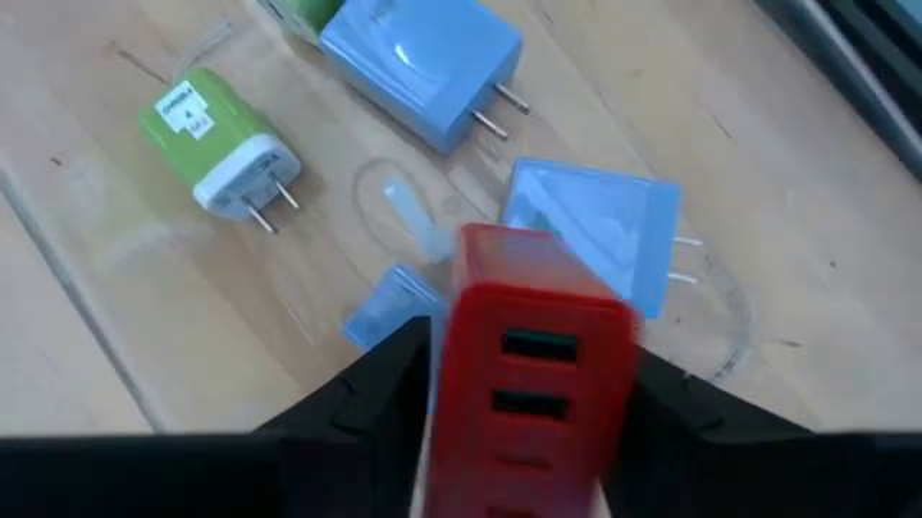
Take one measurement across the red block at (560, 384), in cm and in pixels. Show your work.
Physical span: about 3.0 cm
Edges: (440, 369), (629, 393)
Span in pixels = sqrt((629 - 440)^2 + (393 - 369)^2) = 191 px
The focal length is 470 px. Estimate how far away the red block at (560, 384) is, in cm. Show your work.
Distance = focal length * physical span / span in pixels = 470 * 3.0 / 191 = 7.4 cm
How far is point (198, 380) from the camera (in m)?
0.180
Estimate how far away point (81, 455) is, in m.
0.035
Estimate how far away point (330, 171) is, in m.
0.185
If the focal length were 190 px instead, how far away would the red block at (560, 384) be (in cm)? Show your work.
Distance = focal length * physical span / span in pixels = 190 * 3.0 / 191 = 3.0 cm
